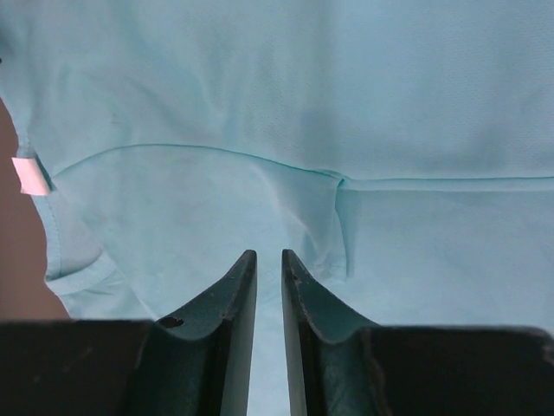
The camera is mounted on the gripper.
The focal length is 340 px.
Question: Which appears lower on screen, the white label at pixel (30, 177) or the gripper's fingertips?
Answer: the gripper's fingertips

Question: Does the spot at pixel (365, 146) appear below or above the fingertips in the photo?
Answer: above

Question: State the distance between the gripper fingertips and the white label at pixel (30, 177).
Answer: 18 centimetres

